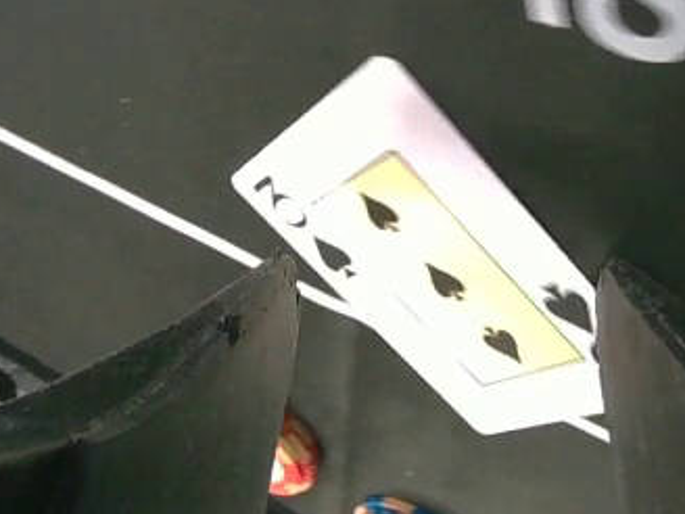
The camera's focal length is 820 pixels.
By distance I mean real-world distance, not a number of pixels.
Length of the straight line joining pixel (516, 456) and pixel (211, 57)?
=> Approximately 11.9 centimeters.
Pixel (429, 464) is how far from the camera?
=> It's about 23.0 centimeters away.
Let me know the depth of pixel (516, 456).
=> 20.4 centimeters from the camera.
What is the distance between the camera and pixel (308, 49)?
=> Close to 14.9 centimeters.
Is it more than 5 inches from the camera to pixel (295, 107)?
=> Yes.
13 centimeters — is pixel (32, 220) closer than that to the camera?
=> No.
